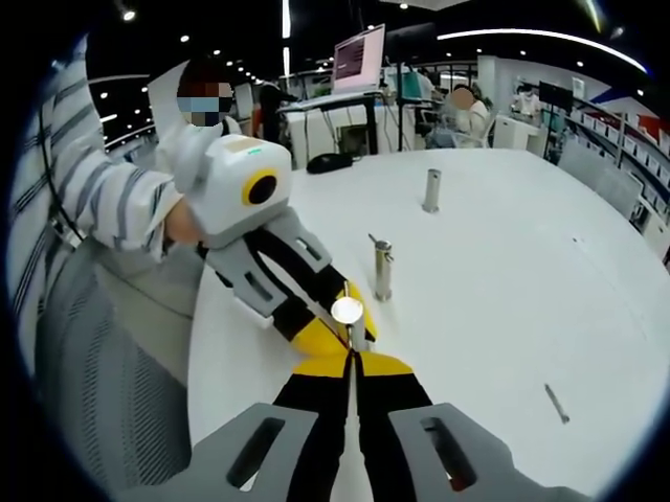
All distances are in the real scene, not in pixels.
### I want to know how far point (x=268, y=188) is from point (x=163, y=247).
roughly 5.3 inches

### how far away is point (x=240, y=270) from the camera in this shot
roughly 5.6 inches

### I'm trying to figure out how much farther back point (x=282, y=349) is than point (x=268, y=188). Any idea?
roughly 1.9 inches

### Now determine: point (x=536, y=257) or point (x=402, y=88), which is farther from the camera?
point (x=402, y=88)

### what depth is point (x=460, y=325) at
roughly 7.0 inches

### point (x=163, y=247) further than 4 inches from cam
Answer yes or no.
yes

### what's the real distance point (x=282, y=349) to point (x=240, y=270)
roughly 3.3 inches

